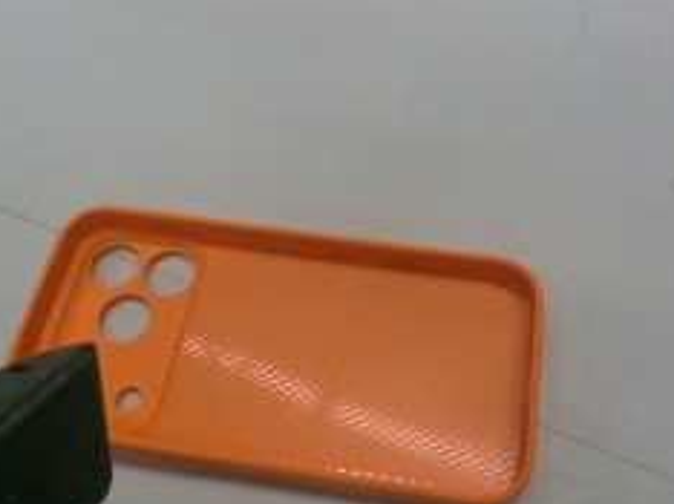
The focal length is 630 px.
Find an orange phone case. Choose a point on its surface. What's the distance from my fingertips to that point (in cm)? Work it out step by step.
Where the fingertips would meet: pixel (405, 381), depth ≈ 11.2 cm
Orange phone case: pixel (329, 370), depth ≈ 18.9 cm
Forward = object depth − fingertip depth = 18.9 − 11.2 = 7.7 cm
Right of the fingertips ≈ -1.6 cm
Down from the fingertips ≈ 0.2 cm
Total distance = √(forward² + right² + down²) = √(7.7² + (-1.6)² + 0.2²) = 7.9 cm
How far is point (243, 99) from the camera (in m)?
0.24
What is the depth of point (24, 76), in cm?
25.1
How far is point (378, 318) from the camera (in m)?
0.19
